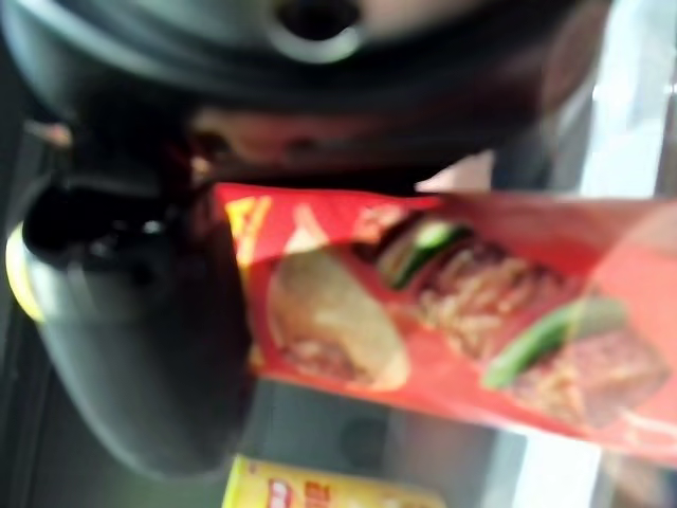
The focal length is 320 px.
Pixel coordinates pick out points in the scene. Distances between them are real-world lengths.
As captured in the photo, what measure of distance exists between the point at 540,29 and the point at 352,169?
0.119ft

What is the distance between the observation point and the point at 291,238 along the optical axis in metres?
0.079

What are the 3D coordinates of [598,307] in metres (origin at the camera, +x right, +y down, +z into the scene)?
(0.053, 0.009, 0.065)

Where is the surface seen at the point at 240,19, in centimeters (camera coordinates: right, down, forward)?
(-1.3, -3.4, 4.4)

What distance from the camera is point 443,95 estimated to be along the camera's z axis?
0.051 metres

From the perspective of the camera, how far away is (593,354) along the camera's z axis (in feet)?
0.213

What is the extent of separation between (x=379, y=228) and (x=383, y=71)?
0.034 metres

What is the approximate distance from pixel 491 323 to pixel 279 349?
51 millimetres

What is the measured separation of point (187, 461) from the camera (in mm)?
75

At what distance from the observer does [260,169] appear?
0.208 feet

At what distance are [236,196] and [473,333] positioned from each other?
0.066 meters

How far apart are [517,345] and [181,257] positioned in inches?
2.76

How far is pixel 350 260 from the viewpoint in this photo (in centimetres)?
7.7

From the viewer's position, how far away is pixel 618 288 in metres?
0.064

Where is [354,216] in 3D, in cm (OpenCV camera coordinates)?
(0.4, -1.2, 7.8)

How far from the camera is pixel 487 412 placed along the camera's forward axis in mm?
74

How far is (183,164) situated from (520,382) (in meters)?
0.081

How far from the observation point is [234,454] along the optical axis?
0.084m
